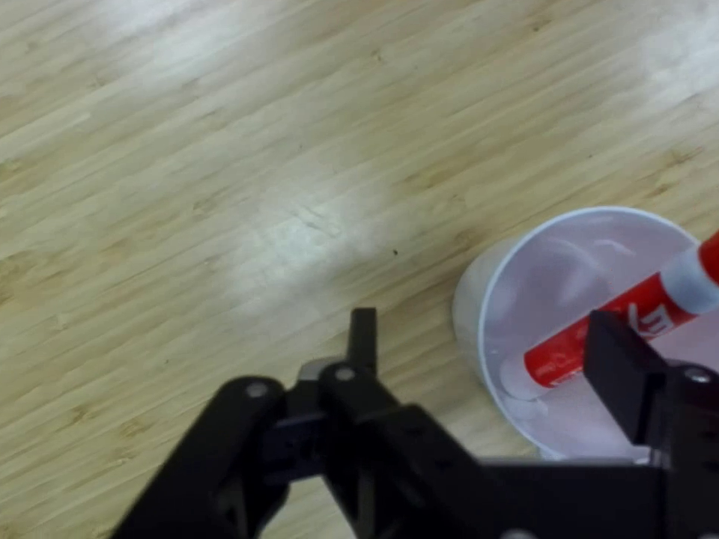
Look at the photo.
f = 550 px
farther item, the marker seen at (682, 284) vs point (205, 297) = point (205, 297)
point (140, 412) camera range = 0.24 m
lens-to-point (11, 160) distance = 0.24 m
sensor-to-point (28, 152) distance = 0.24 m
